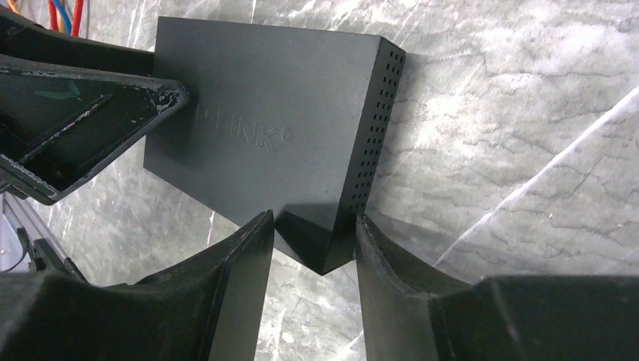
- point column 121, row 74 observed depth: 162 millimeters
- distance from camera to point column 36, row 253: 432 millimeters
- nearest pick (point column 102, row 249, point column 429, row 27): point column 429, row 27
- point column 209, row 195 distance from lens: 181 millimeters
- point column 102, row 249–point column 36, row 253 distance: 181 millimeters
